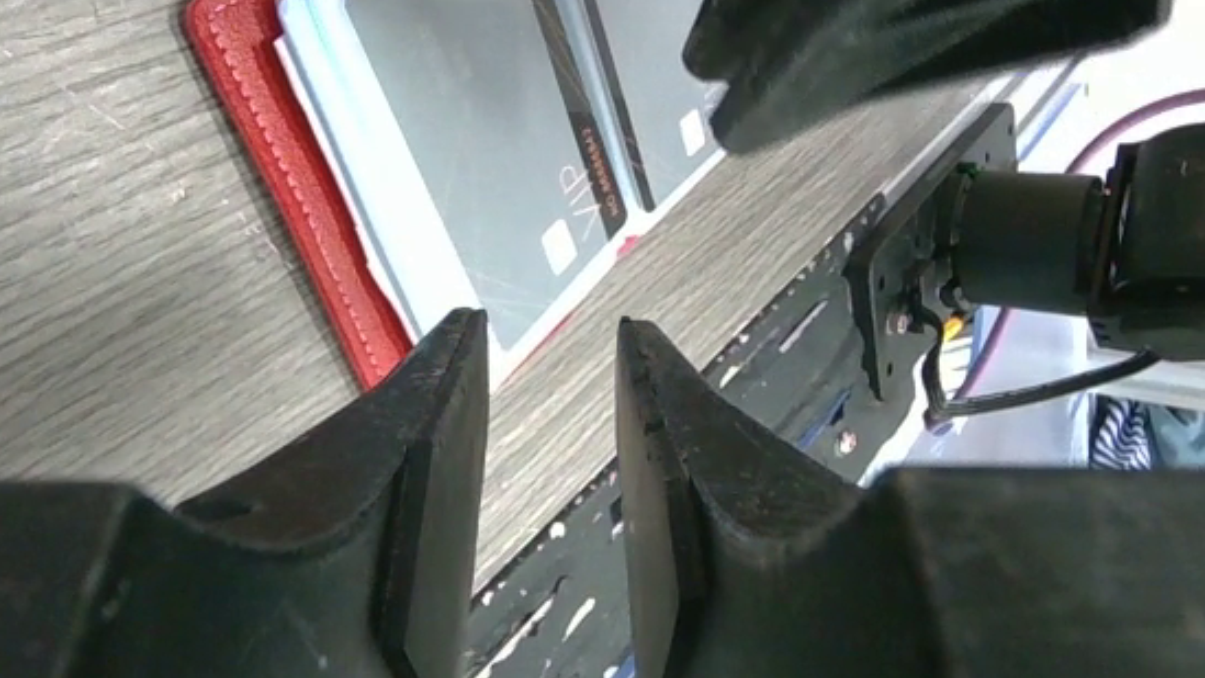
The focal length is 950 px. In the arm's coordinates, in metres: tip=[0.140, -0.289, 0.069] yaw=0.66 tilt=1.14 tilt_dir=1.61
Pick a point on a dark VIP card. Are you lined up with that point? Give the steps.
Dark VIP card: at (451, 14)
Spot straight below the gripper: (338, 309)
Error right in the image ≈ 0.024 m
Error up in the image ≈ 0.059 m
Image right, in the arm's axes = (cos(yaw), sin(yaw)) = (cos(0.66), sin(0.66)) = (0.790, 0.613)
Image up, in the arm's axes = (-sin(yaw), cos(yaw)) = (-0.613, 0.790)
Move = error right × image right + error up × image up = 0.024 × (0.790, 0.613) + 0.059 × (-0.613, 0.790) = (-0.017, 0.061) m
New position = tip + move = (0.140, -0.289) + (-0.017, 0.061) = (0.123, -0.228) m
Distance to move = √((-0.017)² + 0.061²) = 0.063 m
Lined up (within 0.02 m)? 0.063 ≥ 0.02, so no
